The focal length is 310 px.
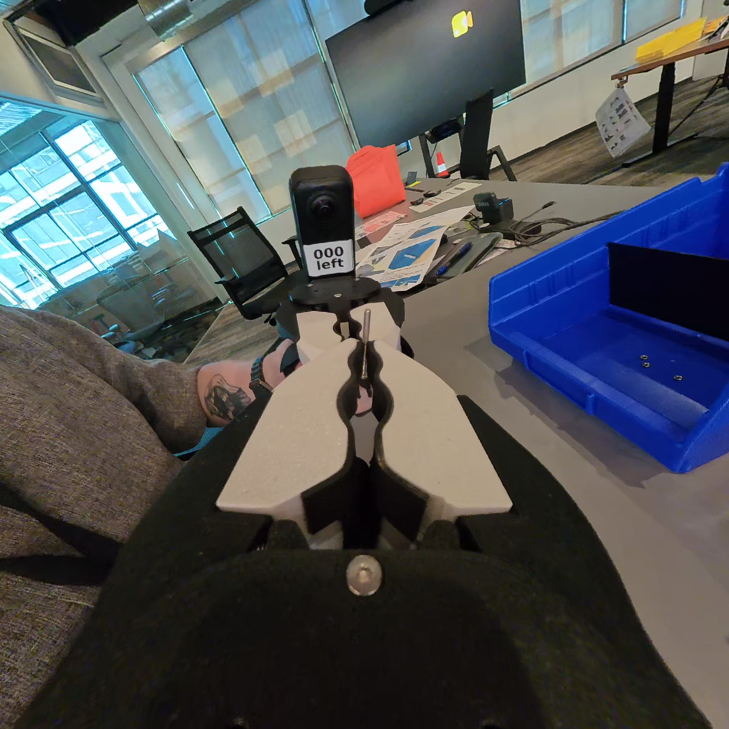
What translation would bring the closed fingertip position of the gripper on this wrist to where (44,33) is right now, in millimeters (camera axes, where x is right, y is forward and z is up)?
(-3103, 2822, 3202)

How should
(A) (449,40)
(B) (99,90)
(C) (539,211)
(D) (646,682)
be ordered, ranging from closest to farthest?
(D) (646,682) → (C) (539,211) → (A) (449,40) → (B) (99,90)

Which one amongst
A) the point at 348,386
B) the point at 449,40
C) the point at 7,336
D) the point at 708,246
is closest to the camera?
the point at 348,386

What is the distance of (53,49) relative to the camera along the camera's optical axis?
9.831 ft

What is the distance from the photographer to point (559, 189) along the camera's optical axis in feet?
2.796

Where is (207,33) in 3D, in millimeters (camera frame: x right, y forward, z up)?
(-1820, 3555, 3846)

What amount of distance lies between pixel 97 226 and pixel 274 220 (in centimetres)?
225.1

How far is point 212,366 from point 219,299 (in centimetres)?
482.5

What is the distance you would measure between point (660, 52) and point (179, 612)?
12.150 ft

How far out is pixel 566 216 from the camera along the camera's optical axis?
67.4cm

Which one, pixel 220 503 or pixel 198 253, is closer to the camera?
pixel 220 503

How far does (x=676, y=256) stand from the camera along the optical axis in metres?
0.275

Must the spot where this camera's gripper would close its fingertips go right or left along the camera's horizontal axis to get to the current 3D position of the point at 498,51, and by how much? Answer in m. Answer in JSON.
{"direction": "right", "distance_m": 1.225}

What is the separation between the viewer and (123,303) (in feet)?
13.325

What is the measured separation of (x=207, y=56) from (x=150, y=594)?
5500mm

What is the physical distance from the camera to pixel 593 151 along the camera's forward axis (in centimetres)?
342.1

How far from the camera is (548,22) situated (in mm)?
3804

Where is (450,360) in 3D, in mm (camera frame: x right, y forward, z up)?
(116, 411, 6)

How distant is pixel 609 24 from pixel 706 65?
1.390 meters

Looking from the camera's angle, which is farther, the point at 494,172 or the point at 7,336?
the point at 494,172

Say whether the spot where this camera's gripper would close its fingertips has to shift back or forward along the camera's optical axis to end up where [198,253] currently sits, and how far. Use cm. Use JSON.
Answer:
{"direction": "forward", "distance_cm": 419.1}

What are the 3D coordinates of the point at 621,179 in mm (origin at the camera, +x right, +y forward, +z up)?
(2130, 2536, 1535)

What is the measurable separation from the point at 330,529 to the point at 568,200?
90.8 centimetres

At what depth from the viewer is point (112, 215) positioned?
158.32 inches

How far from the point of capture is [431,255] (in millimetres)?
704

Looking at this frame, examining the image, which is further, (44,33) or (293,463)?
(44,33)

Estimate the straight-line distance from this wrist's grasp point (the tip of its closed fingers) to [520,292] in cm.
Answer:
26.9
